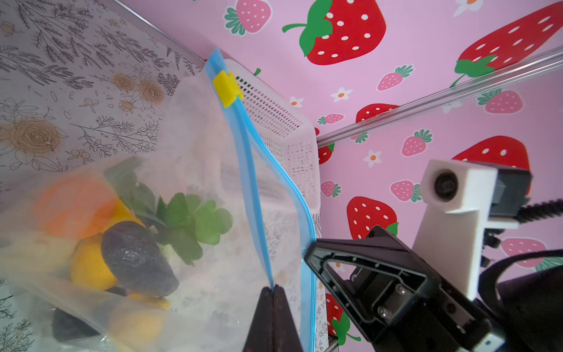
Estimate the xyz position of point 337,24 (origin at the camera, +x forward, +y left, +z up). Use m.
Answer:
(0.417, -0.136, 0.319)

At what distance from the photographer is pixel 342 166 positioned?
814mm

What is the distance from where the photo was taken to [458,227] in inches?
5.45

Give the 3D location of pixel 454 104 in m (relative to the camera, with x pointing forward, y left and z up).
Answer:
(0.607, -0.560, 0.233)

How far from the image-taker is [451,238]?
0.143 metres

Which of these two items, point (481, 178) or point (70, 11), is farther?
point (70, 11)

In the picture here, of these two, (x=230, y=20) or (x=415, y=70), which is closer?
(x=230, y=20)

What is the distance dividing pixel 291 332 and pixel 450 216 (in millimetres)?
150

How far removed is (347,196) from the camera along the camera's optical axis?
782 mm

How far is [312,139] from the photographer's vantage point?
0.604 m

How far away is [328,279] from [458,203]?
0.100 m

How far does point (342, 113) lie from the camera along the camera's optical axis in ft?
2.344

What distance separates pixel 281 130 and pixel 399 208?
462 millimetres

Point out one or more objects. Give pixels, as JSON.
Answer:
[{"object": "yellow slider", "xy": [226, 88]}, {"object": "blue zipper", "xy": [247, 159]}]

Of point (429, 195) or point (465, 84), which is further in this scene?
point (465, 84)

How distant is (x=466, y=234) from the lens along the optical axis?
13.2 cm

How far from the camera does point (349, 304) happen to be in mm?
151

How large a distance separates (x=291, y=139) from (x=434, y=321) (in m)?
0.553
